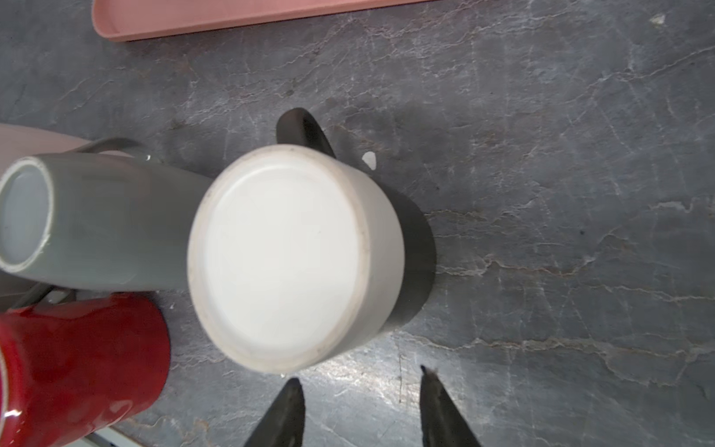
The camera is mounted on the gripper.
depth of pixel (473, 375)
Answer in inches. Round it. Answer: 6 inches
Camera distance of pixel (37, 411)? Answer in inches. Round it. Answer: 6 inches
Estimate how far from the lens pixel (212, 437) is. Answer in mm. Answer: 215 millimeters
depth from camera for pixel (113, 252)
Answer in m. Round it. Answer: 0.15 meters
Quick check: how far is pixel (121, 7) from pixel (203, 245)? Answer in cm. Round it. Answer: 33 centimeters
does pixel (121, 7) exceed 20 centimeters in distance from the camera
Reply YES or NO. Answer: YES
